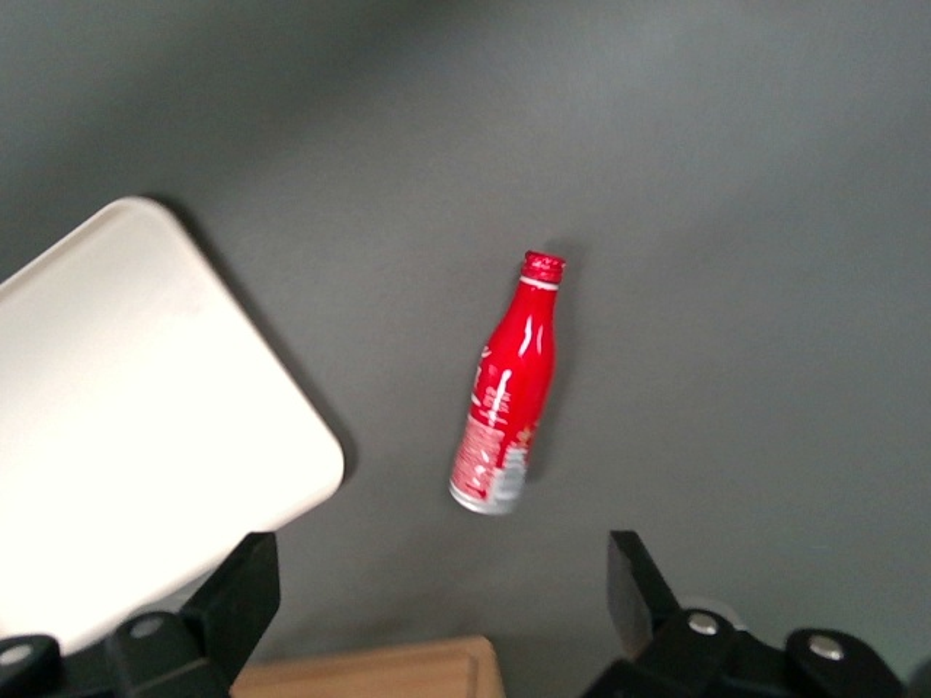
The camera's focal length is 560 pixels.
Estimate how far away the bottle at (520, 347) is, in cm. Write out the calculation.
Real span ≈ 18.5 cm
Edge pixels: (479, 512), (544, 253)
Span in pixels = sqrt((544 - 479)^2 + (512 - 253)^2) = 267 px
Distance from the camera = focal length * real span / span in pixels = 560 * 18.5 / 267 = 38.8 cm
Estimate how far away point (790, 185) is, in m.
0.377
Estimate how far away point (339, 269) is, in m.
0.407
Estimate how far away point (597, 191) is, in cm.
38.3
